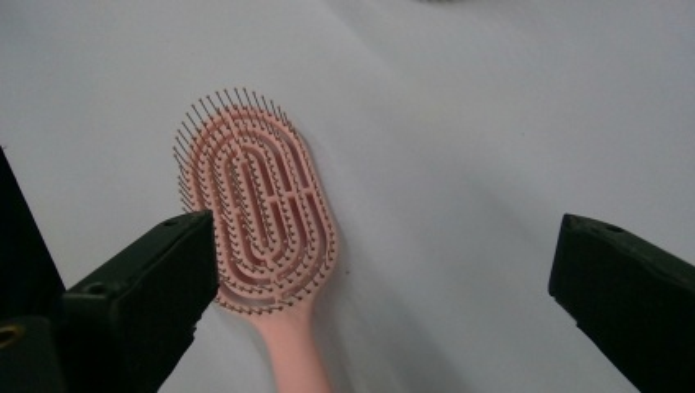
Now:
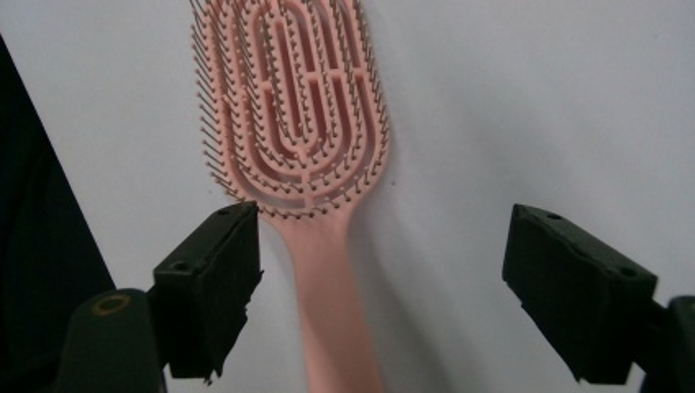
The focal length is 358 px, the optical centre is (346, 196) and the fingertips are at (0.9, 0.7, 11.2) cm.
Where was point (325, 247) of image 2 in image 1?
[294, 334]
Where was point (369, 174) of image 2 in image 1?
[324, 268]
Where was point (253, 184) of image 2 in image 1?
[232, 290]
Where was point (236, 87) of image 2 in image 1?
[215, 215]
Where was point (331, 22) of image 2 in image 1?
[283, 157]
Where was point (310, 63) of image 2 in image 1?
[270, 189]
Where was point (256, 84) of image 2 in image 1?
[229, 211]
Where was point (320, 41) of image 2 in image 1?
[276, 172]
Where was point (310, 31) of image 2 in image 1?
[268, 167]
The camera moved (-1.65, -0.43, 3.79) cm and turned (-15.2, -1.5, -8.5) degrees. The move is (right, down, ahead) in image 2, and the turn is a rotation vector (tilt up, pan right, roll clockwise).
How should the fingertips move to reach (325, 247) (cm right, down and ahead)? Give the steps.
Same point in image 1: (294, 334)
Lens distortion: small
Without the rotation = (294, 334) rotated by (15.2, 1.5, 8.5) degrees = (295, 225)
Shift in x = 295 - 325 = -30 px
Pixels from centre = 295 - 346 = -51 px
Depth = (focal length × move right - pixels from centre × move ahead) / shift = (358 × (-1.65) - (-51) × 3.79) / (-30) = (-590.7 - (-193.29)) / (-30) = -397.41 / (-30) = 13.2 cm
Right of the camera = (x - centre x) × depth / focal length = (325 - 346) × 13.2 / 358 = -0.8 cm
Down from the camera = (y - centre y) × depth / focal length = (247 - 196) × 13.2 / 358 = 1.9 cm
Offset = (right, down, depth) - fingertips = (-0.8, 1.9, 13.2) - (0.9, 0.7, 11.2) = (-1.7, 1.2, 2.0) cm
Would the fingertips close on that exact spot? no
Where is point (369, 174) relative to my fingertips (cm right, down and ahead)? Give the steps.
Same point in image 1: (324, 268)
Lens distortion: small
Without the rotation = (324, 268) rotated by (15.2, 1.5, 8.5) degrees = (330, 169)
Shift in x = 330 - 369 = -39 px
Pixels from centre = 330 - 346 = -16 px
Depth = (focal length × move right - pixels from centre × move ahead) / shift = (358 × (-1.65) - (-16) × 3.79) / (-39) = (-590.7 - (-60.64)) / (-39) = -530.06 / (-39) = 13.6 cm
Right of the camera = (x - centre x) × depth / focal length = (369 - 346) × 13.6 / 358 = 0.9 cm
Down from the camera = (y - centre y) × depth / focal length = (174 - 196) × 13.6 / 358 = -0.8 cm
Offset = (right, down, depth) - fingertips = (0.9, -0.8, 13.6) - (0.9, 0.7, 11.2) = (0.0, -1.5, 2.4) cm
Would the fingertips close on that exact spot? no
